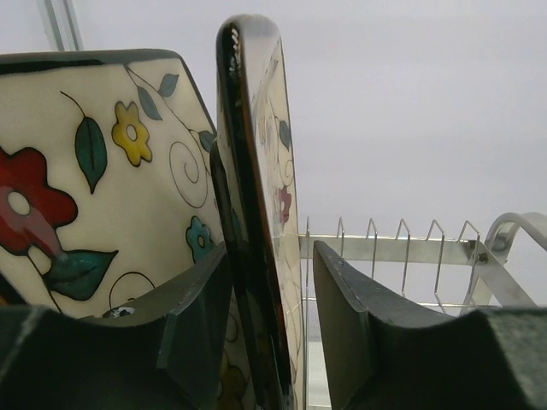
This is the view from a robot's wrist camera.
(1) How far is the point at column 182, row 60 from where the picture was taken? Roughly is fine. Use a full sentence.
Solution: From the lens, the point at column 182, row 60 is about 25 cm away.
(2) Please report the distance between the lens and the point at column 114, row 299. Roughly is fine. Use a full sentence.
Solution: The photo places the point at column 114, row 299 at a depth of 13 cm.
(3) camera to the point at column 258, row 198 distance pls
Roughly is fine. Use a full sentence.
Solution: Relative to the camera, the point at column 258, row 198 sits at a depth of 10 cm.
